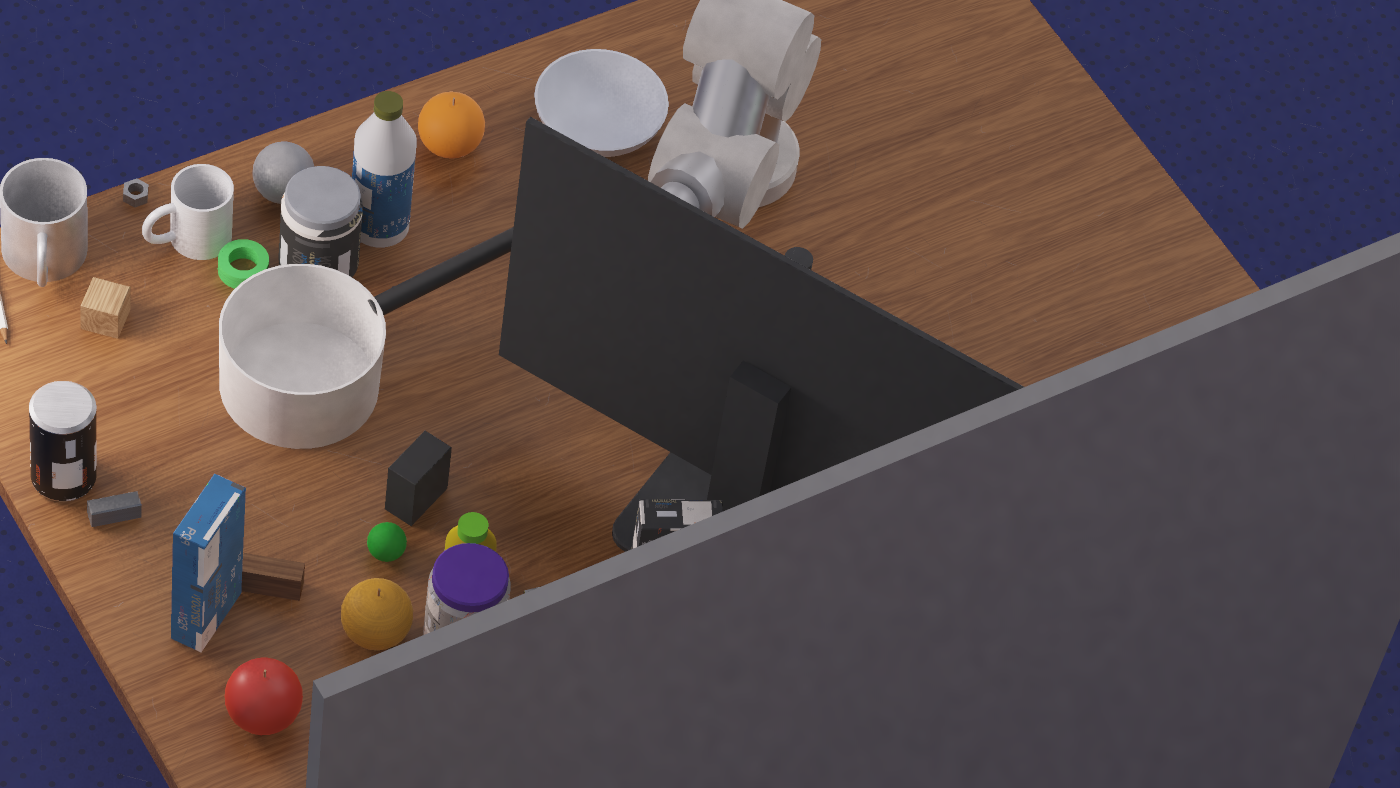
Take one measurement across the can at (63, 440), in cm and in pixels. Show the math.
Real size ≈ 6.4 cm
Edges: (30, 441), (95, 440)
Apparent size = √((95 - 30)² + (441 - 440)²) = 65 px
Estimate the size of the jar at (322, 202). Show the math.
Real size ≈ 10.2 cm
Edges: (317, 264), (325, 166)
Apparent size = √((325 - 317)² + (264 - 166)²) = 98 px
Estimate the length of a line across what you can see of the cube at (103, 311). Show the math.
Real size ≈ 5.5 cm
Edges: (98, 333), (112, 282)
Apparent size = √((112 - 98)² + (333 - 282)²) = 53 px
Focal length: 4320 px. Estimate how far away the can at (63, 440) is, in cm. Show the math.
Depth = focal length × real size / apparent size = 4320 × 6.4 / 65 = 425.4 cm
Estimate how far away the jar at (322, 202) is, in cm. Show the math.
Depth = focal length × real size / apparent size = 4320 × 10.2 / 98 = 449.6 cm
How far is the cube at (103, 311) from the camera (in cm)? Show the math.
Depth = focal length × real size / apparent size = 4320 × 5.5 / 53 = 448.3 cm
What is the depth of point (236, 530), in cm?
419.7
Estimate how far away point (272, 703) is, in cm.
416.1
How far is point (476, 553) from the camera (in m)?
4.21
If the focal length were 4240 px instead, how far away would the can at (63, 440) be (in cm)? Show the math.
Depth = focal length × real size / apparent size = 4240 × 6.4 / 65 = 417.5 cm
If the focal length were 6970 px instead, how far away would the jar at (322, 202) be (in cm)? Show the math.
Depth = focal length × real size / apparent size = 6970 × 10.2 / 98 = 725.4 cm
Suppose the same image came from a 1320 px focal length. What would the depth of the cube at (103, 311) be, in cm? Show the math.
Depth = focal length × real size / apparent size = 1320 × 5.5 / 53 = 137.0 cm
